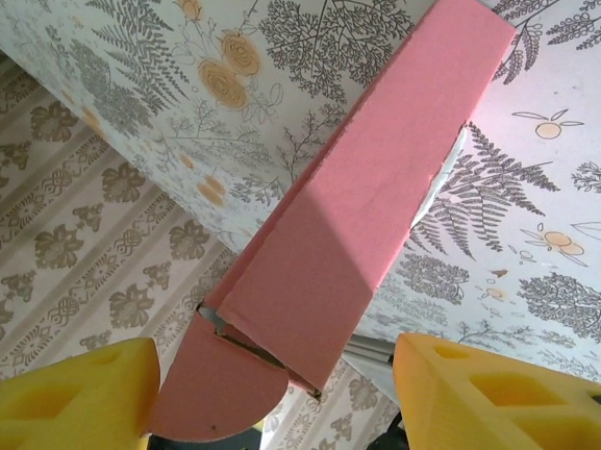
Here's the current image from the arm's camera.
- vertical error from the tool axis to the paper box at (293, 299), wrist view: Up 1.1cm
